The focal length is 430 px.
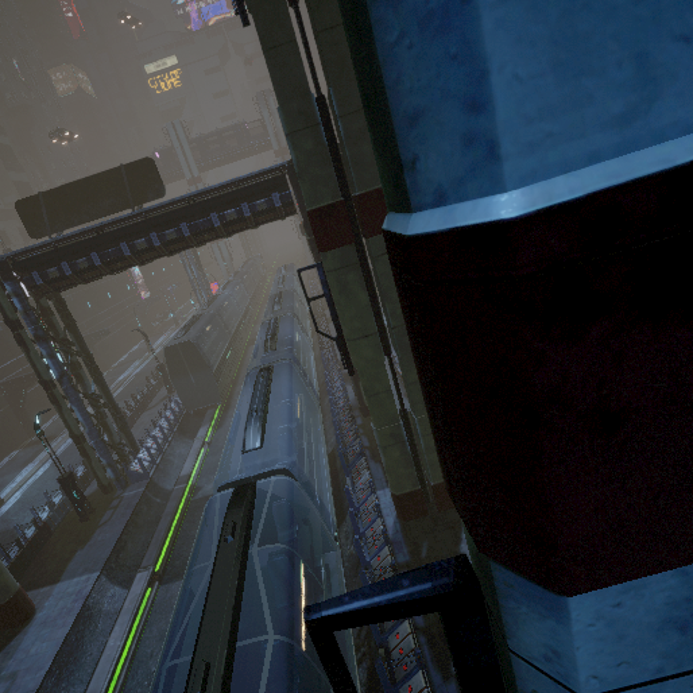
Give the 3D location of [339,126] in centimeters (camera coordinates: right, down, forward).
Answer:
(-22, -525, 1042)

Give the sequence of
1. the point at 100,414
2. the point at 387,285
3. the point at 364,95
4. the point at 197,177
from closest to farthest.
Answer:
1. the point at 364,95
2. the point at 387,285
3. the point at 100,414
4. the point at 197,177

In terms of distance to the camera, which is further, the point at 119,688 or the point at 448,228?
the point at 119,688

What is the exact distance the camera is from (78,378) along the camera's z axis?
21610 millimetres

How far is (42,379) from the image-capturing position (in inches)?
743

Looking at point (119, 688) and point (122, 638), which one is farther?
point (122, 638)

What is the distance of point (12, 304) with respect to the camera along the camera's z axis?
19.0 m

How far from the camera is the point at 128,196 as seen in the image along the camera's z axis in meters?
21.4

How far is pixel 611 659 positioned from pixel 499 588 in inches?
14.4

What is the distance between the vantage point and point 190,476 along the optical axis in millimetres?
21598

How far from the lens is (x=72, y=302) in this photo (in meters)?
44.9

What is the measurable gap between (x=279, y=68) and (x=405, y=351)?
7.63 m

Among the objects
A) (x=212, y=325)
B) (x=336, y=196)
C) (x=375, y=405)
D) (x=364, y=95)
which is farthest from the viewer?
(x=212, y=325)

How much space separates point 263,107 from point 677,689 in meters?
73.3

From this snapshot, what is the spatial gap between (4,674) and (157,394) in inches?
910

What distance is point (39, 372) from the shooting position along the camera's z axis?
18.8 meters

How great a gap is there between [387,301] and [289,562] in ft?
22.5

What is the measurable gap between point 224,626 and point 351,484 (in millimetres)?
10601

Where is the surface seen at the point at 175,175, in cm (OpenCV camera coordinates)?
(-2685, -2662, 6628)

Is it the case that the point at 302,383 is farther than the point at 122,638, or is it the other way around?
the point at 302,383

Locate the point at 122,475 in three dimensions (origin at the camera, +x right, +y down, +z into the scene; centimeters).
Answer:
(-1146, 654, 2104)

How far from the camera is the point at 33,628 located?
13902mm

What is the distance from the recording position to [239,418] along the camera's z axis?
14.9 meters
